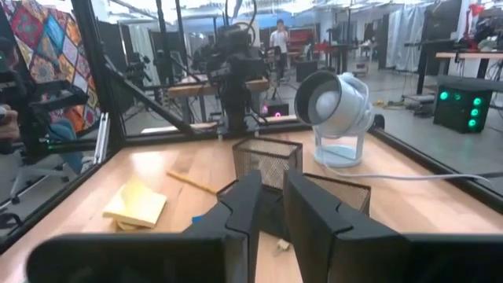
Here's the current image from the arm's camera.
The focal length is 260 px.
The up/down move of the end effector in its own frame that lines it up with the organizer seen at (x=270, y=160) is 11 centimeters down.
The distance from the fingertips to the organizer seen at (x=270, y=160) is 29 centimeters.
